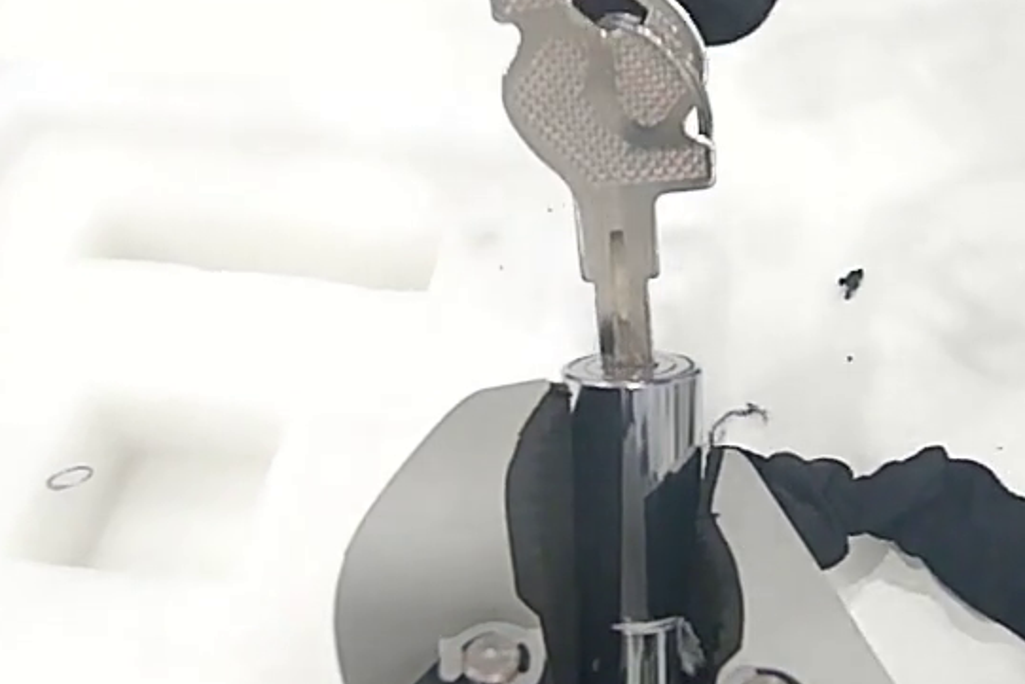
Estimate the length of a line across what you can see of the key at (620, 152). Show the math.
Real size ~ 2.0 cm
Endpoints: (543, 162), (710, 141)
Size in pixels = sqrt((710 - 543)**2 + (162 - 141)**2) = 168 px
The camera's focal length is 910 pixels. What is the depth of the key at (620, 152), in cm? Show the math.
Distance from the camera = focal length * real size / size in pixels = 910 * 2.0 / 168 = 10.8 cm
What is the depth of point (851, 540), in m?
0.253
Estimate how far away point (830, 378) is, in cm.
29.6
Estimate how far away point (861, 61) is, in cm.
40.7
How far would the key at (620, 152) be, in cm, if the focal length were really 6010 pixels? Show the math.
Distance from the camera = focal length * real size / size in pixels = 6010 * 2.0 / 168 = 71.5 cm
